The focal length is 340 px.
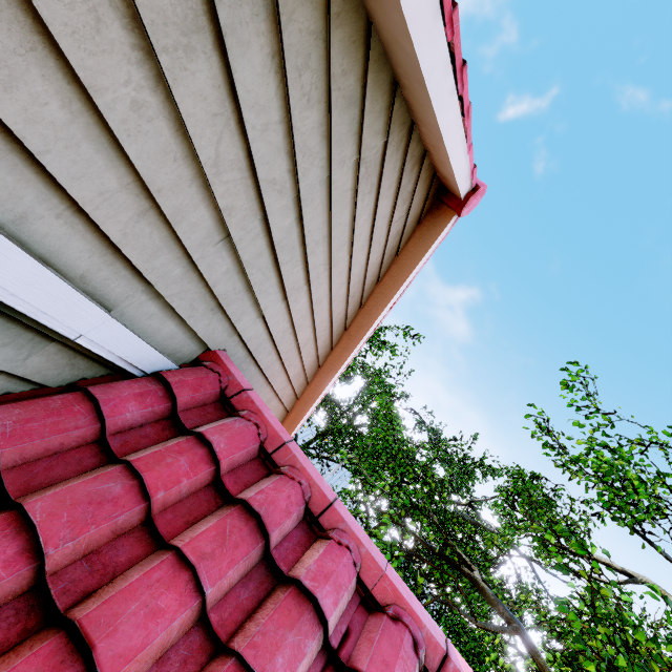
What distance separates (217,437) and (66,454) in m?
0.74

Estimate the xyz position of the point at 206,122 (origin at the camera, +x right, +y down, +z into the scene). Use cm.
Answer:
(-53, -87, 137)

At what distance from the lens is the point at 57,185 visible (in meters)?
1.19

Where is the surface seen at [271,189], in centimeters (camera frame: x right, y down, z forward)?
(-36, -82, 187)

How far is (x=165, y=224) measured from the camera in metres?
1.60

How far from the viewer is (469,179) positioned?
300cm

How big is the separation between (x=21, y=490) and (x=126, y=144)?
1505mm

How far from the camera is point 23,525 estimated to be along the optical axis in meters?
1.33

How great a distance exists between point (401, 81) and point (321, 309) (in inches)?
83.0

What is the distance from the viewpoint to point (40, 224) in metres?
1.24

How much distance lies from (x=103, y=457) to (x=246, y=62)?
196 centimetres

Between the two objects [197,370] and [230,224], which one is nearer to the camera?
[230,224]

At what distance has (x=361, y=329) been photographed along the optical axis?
4.51 meters

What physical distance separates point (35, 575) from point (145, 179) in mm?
1604

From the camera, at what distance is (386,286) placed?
13.5 ft

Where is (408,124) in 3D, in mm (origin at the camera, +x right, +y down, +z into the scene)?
(500, -1450, 2303)

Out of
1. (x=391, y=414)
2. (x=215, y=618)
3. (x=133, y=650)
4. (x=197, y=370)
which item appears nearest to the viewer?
(x=133, y=650)

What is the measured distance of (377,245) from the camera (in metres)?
3.36

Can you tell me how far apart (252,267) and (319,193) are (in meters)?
0.65

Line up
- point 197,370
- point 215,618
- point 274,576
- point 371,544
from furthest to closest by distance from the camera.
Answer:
point 197,370 > point 371,544 > point 274,576 > point 215,618

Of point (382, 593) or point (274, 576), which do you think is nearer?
point (274, 576)

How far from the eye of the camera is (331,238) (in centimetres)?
268

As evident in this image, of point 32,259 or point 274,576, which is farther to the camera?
point 274,576
